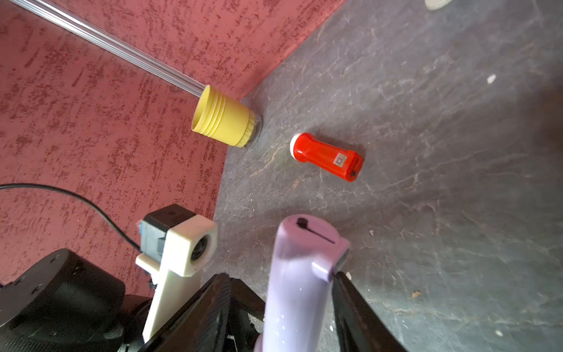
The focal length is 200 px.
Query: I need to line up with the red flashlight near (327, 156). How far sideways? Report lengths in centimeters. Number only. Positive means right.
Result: 6.9
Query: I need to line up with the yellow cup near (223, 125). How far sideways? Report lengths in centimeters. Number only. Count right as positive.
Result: -13.6
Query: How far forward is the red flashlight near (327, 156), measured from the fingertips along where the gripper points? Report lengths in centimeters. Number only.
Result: 20.1
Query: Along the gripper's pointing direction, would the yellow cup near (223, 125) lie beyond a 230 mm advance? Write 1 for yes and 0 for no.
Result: 1
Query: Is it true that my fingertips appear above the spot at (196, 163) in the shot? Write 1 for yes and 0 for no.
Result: 0
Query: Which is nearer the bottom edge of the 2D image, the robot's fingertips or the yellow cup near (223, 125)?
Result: the robot's fingertips
